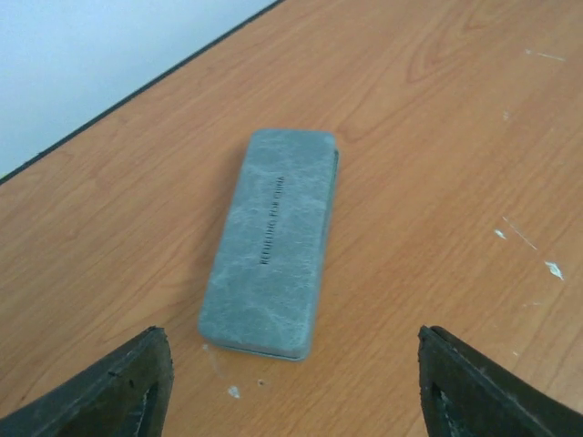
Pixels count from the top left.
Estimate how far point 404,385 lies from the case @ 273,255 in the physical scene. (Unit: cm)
roughly 10.8 centimeters
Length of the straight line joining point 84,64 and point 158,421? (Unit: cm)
roughly 36.3 centimeters
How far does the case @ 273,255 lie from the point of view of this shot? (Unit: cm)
roughly 22.0 centimeters
